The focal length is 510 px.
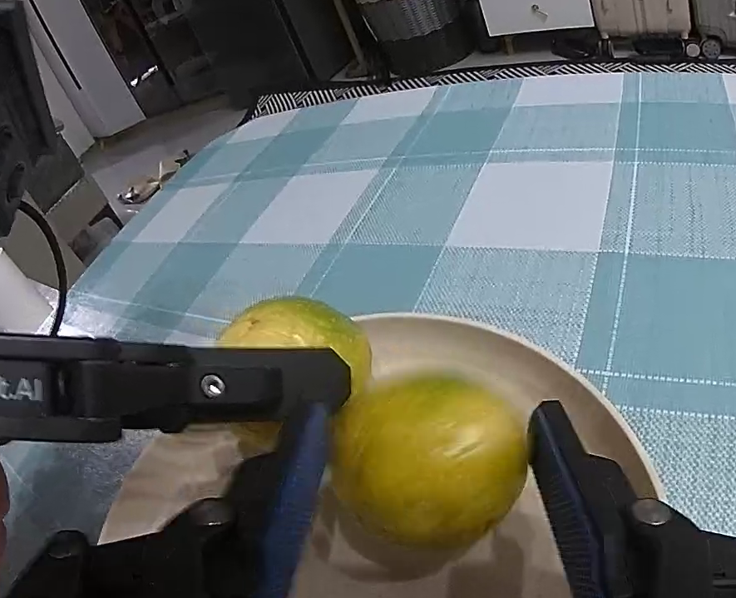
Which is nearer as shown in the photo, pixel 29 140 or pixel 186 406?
pixel 186 406

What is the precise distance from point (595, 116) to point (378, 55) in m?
1.64

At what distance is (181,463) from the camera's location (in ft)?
0.63

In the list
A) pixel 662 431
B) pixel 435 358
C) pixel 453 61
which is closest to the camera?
pixel 662 431

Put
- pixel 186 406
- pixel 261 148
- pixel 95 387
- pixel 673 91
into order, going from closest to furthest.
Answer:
pixel 95 387
pixel 186 406
pixel 673 91
pixel 261 148

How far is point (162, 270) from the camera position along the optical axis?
351mm

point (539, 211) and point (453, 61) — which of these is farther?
point (453, 61)

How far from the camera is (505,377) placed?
15.9cm

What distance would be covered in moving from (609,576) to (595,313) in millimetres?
140

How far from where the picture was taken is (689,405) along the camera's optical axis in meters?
0.14

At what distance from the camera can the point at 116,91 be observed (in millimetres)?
2527

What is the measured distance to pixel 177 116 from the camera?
2.53m

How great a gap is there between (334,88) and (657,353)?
182.7 centimetres

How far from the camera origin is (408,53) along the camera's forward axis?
1.57 m

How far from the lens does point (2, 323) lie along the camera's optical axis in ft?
1.74

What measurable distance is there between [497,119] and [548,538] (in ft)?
0.89

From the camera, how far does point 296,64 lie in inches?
70.75

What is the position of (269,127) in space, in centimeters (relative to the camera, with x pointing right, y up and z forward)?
(-9.9, 16.5, 47.3)

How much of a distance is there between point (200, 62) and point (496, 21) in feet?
4.78

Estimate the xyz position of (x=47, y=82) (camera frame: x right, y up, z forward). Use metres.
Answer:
(-2.099, 1.347, 2.591)

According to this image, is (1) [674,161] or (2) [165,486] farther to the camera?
(1) [674,161]

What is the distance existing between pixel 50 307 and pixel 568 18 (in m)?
1.47

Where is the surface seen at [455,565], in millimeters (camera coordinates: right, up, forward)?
(24, -81, 138)
